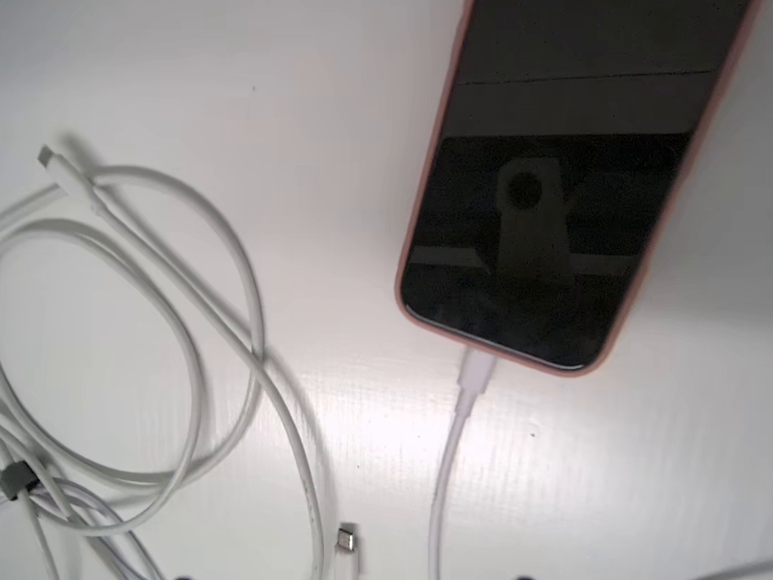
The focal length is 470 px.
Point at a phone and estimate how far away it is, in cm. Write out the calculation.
Position in the image: (607, 6)
Edges: (451, 64), (691, 155)
Span in pixels = sqrt((691 - 451)**2 + (155 - 64)**2) = 257 px
True span ~ 7.4 cm
Depth = focal length * true span / span in pixels = 470 * 7.4 / 257 = 13.5 cm
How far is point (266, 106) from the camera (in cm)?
18.3
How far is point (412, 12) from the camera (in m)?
0.160
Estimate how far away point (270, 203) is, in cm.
19.1
